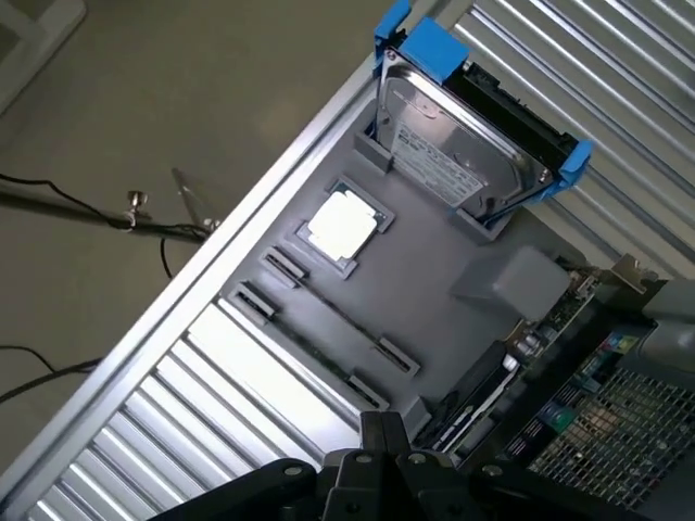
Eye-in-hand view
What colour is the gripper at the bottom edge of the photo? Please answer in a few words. It is black
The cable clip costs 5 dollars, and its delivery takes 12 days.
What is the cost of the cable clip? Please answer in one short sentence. The cable clip costs 5 dollars.
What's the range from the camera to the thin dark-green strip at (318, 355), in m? 0.334
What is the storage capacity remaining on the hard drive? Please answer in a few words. Cannot tell from the photo
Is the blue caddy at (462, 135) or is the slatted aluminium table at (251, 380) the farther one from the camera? slatted aluminium table
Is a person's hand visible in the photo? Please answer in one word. No
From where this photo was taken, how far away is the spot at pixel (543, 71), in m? 0.352
